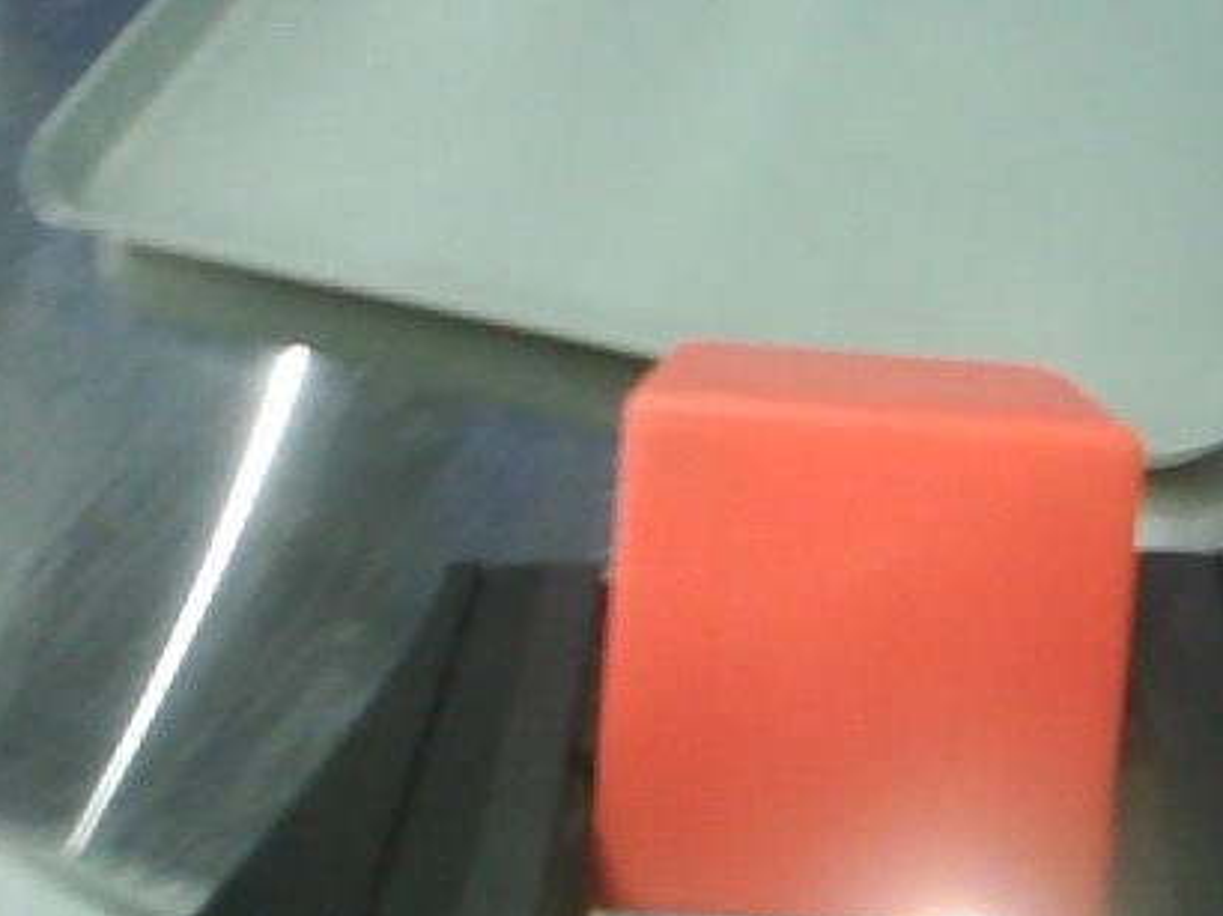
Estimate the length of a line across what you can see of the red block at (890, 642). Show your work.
Actual span ≈ 3.2 cm
Edge pixels: (611, 622), (1125, 660)
Apparent span = √((1125 - 611)² + (660 - 622)²) = 515 px
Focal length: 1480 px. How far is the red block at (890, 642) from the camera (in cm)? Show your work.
Distance = focal length · actual span / apparent span = 1480 · 3.2 / 515 = 9.2 cm
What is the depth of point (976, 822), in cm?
9.4
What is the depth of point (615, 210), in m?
0.379
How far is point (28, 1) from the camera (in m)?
0.472
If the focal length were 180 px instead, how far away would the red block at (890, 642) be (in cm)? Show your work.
Distance = focal length · actual span / apparent span = 180 · 3.2 / 515 = 1.1 cm
